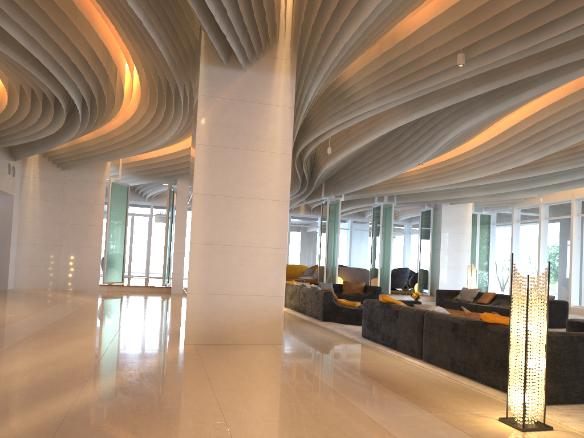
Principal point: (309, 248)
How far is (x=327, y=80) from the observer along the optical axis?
7.23m

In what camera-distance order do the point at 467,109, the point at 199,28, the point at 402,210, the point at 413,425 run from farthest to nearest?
the point at 402,210 → the point at 467,109 → the point at 199,28 → the point at 413,425

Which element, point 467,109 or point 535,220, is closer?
point 467,109

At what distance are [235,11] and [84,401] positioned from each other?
4195 mm

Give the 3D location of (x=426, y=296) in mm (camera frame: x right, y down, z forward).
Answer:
(4211, 1754, 18235)

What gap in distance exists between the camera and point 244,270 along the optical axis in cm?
648

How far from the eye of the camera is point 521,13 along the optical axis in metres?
5.17

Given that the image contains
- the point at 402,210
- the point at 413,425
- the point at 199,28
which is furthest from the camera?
the point at 402,210

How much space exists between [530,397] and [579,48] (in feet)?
13.8

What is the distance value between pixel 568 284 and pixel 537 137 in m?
7.70

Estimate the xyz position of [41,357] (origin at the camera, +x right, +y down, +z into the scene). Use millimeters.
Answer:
(-2669, 1088, 5044)

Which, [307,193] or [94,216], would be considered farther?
[307,193]

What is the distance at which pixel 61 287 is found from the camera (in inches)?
586

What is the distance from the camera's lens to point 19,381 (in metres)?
4.06

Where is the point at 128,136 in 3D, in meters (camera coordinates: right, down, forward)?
(-4.11, -2.52, 11.44)

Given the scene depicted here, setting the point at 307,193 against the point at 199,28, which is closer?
the point at 199,28

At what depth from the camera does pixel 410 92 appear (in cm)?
705

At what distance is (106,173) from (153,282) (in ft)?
14.7

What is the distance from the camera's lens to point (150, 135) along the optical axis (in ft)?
36.1

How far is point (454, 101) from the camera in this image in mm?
7351

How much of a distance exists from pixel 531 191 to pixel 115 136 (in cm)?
1162

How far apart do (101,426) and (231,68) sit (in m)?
4.82

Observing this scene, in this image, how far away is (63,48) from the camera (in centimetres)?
653
